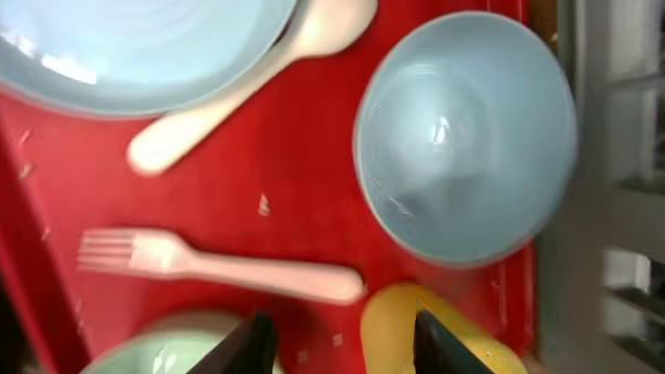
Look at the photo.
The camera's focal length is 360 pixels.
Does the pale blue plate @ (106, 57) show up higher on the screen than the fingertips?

yes

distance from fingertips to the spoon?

157 millimetres

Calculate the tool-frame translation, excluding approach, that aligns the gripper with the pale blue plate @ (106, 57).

left by 120 millimetres, up by 58 millimetres

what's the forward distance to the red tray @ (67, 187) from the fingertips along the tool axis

104 millimetres

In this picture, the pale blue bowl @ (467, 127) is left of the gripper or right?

right

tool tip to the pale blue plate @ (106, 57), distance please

181 millimetres

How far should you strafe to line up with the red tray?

left by 149 millimetres

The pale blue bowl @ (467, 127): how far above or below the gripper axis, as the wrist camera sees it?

up by 16 millimetres

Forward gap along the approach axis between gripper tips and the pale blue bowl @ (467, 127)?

147 millimetres

